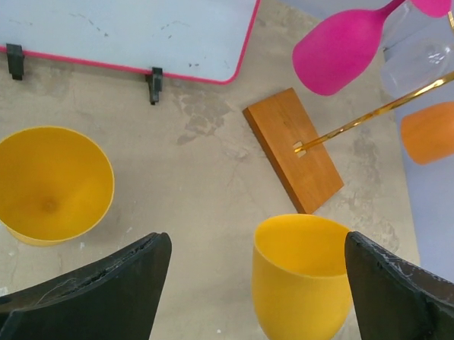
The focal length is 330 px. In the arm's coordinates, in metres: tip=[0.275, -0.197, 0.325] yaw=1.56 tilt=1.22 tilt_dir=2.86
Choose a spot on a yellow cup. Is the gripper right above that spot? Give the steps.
Yellow cup: at (47, 175)
Where the gripper would land: (112, 267)
Offset right in the picture ≈ -0.084 m
Offset up in the picture ≈ 0.075 m
Picture right, in the arm's axes = (cos(yaw), sin(yaw)) = (cos(1.56), sin(1.56)) = (0.011, 1.000)
Picture up, in the arm's axes = (-sin(yaw), cos(yaw)) = (-1.000, 0.011)
Move = offset right * picture right + offset up * picture up = -0.084 * (0.011, 1.000) + 0.075 * (-1.000, 0.011) = (-0.076, -0.083) m
Goal = tip + move = (0.275, -0.197) + (-0.076, -0.083) = (0.199, -0.280) m
Distance to move = sqrt((-0.076)^2 + (-0.083)^2) = 0.113 m
Lined up (within 0.02 m)? 0.113 >= 0.02, so no
